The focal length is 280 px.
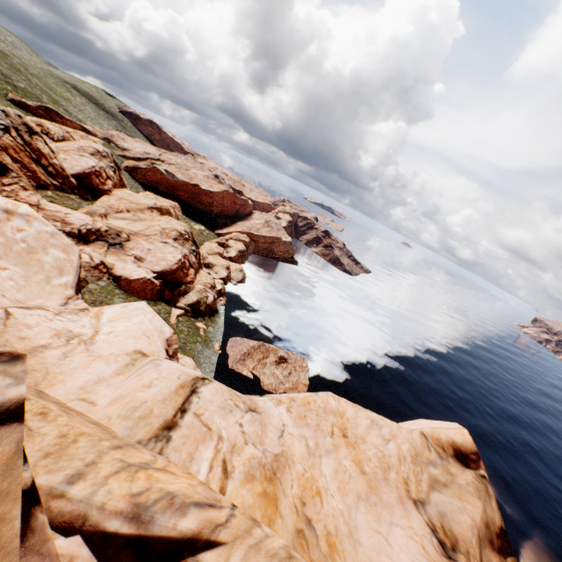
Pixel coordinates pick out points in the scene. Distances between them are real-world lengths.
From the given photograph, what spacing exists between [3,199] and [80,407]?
12.8m

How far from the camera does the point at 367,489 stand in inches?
374

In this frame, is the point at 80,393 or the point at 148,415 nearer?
the point at 148,415

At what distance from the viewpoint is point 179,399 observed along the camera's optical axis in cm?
830

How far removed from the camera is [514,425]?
6178 centimetres

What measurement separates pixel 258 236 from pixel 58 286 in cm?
6672

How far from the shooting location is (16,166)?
125ft

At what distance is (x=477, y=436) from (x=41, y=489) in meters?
66.7

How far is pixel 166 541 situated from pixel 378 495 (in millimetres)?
7650

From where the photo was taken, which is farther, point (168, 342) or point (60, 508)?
point (168, 342)

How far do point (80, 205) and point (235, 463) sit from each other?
51.7m

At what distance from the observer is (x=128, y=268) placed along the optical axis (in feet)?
126

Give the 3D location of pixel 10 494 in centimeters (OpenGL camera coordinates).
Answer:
(-313, -247, -325)

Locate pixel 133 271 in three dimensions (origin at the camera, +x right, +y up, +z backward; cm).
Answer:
(-2004, 125, -3806)

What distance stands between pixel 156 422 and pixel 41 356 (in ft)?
16.0

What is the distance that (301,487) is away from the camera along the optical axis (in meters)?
8.00

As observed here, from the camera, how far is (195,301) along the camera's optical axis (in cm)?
4288

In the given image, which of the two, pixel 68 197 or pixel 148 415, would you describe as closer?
pixel 148 415

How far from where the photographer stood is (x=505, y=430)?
58062mm

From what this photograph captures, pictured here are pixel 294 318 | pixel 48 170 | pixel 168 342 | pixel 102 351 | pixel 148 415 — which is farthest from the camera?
pixel 294 318

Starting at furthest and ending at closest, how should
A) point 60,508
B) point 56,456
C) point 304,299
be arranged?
point 304,299, point 56,456, point 60,508

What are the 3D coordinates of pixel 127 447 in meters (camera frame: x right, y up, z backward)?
(-3.31, -3.60, -6.08)

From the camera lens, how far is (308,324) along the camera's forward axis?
6022 cm
